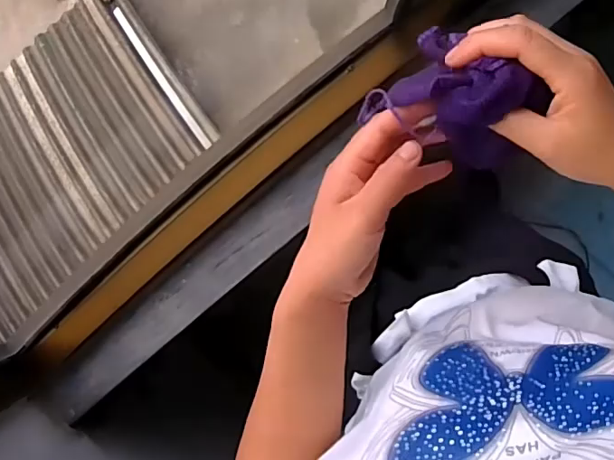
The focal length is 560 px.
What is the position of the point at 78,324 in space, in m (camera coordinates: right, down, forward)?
(-0.306, 0.130, 0.690)

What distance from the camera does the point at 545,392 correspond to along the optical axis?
27.9 centimetres

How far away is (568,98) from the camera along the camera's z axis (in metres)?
0.281

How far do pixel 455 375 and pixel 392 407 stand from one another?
44 millimetres

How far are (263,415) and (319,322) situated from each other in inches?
3.46

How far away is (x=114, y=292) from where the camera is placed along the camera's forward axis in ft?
2.253

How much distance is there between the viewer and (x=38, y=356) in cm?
68.9

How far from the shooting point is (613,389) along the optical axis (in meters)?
0.255

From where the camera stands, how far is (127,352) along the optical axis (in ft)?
2.349

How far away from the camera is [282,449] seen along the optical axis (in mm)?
381

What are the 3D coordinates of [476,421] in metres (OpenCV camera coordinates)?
(0.085, 0.106, 0.280)

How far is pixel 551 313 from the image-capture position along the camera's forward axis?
404 mm

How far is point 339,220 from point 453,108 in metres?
0.097

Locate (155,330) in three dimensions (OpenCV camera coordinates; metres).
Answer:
(-0.205, 0.136, 0.719)

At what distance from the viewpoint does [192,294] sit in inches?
28.16
